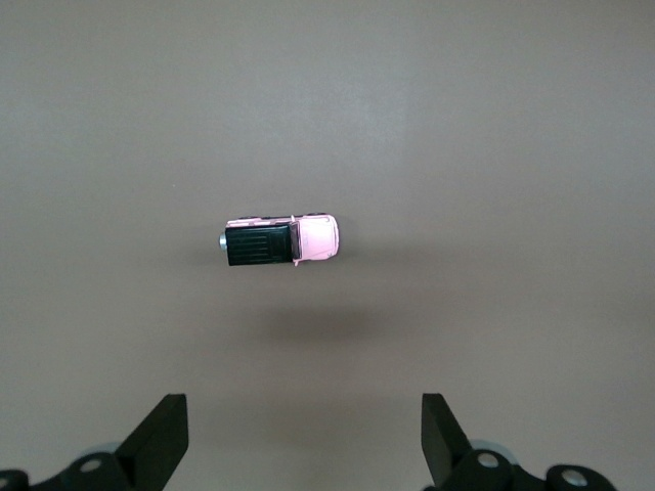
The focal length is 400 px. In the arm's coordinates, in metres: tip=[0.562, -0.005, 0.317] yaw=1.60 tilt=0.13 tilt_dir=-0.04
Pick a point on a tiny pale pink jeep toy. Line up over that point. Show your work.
Tiny pale pink jeep toy: at (305, 237)
Where the gripper would land: (323, 249)
Error right in the image ≈ -0.020 m
Error up in the image ≈ 0.015 m
Image right, in the arm's axes = (cos(yaw), sin(yaw)) = (cos(1.60), sin(1.60)) = (-0.029, 1.000)
Image up, in the arm's axes = (-sin(yaw), cos(yaw)) = (-1.000, -0.029)
Move = error right × image right + error up × image up = -0.020 × (-0.029, 1.000) + 0.015 × (-1.000, -0.029) = (-0.014, -0.020) m
Goal = tip + move = (0.562, -0.005) + (-0.014, -0.020) = (0.548, -0.025) m
Distance to move = √((-0.014)² + (-0.020)²) = 0.024 m
Lined up already (within 0.02 m)? 0.024 ≥ 0.02, so no
